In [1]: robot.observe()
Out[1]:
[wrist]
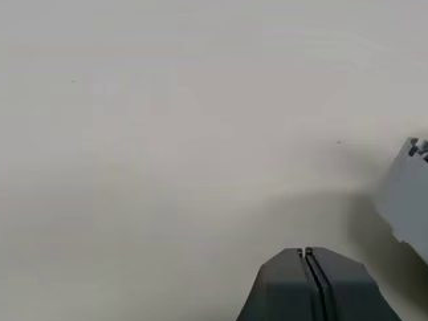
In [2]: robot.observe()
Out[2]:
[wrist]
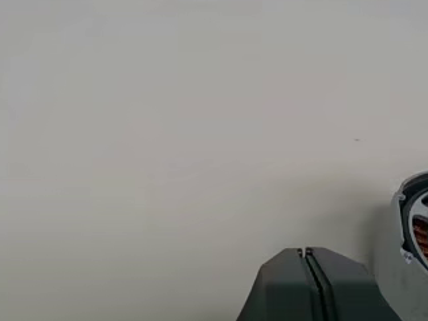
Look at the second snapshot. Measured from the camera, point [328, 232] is 19.5 centimetres away.
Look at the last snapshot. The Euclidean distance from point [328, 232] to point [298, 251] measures 10.8 centimetres.
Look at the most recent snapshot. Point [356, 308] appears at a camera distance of 6.8 centimetres.
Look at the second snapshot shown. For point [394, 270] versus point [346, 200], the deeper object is point [346, 200].
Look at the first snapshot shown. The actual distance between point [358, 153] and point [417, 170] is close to 8.9 centimetres.
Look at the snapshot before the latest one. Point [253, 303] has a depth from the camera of 7.5 centimetres.
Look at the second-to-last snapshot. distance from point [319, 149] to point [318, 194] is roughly 4.0 centimetres
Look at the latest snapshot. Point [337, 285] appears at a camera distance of 7.3 centimetres.
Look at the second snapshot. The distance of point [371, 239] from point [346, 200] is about 2.3 centimetres.
